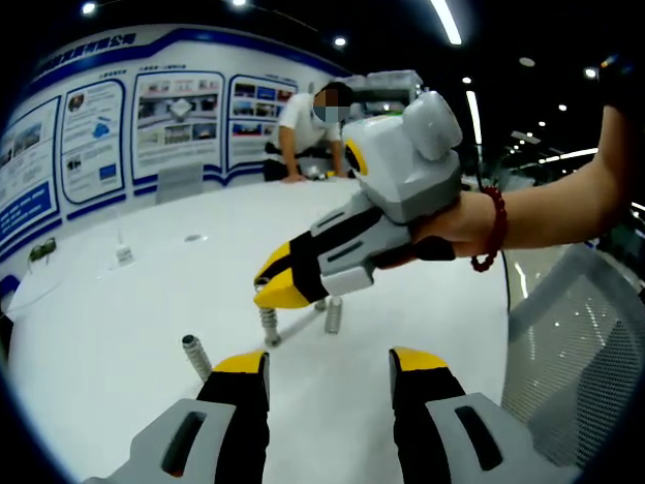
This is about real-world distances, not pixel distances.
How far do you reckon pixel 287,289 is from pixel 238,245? 12.1 in
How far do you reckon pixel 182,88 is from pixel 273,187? 64.4 in
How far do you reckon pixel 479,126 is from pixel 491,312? 204.5 in
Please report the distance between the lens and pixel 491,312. 9.4 in
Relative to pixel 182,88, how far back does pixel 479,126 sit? 79.5 in
